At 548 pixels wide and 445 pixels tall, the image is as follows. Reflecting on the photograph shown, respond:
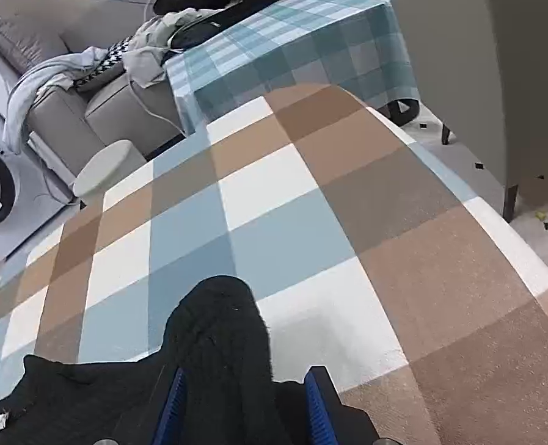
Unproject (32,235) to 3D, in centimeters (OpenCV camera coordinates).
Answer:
(-125.2, 2.0, 166.6)

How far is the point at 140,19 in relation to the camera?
6.112ft

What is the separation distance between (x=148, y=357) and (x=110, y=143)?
1.36m

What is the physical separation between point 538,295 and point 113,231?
0.32 m

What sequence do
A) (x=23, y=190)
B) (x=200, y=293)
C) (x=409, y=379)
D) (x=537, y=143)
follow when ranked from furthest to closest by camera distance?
(x=23, y=190) → (x=537, y=143) → (x=200, y=293) → (x=409, y=379)

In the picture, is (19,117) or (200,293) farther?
(19,117)

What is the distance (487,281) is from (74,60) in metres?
1.60

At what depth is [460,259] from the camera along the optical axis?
15.8 cm

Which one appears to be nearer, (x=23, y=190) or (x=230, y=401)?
(x=230, y=401)

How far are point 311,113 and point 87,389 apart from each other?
0.26 meters

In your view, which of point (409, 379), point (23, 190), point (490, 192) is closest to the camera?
point (409, 379)

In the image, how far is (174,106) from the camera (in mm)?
1325

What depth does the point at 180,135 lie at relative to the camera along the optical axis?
1.42 metres

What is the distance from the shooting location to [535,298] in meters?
0.13

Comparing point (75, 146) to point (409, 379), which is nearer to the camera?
point (409, 379)

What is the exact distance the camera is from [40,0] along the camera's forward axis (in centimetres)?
160.0

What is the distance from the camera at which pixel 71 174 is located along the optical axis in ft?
4.79

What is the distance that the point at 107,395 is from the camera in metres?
0.18

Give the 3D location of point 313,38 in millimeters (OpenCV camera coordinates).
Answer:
(95, -423, 776)

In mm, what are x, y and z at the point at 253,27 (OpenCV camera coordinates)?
(-50, -587, 1009)

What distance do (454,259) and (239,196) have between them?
15.2 centimetres

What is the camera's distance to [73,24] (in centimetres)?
175.3

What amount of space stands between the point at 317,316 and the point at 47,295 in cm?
26.1
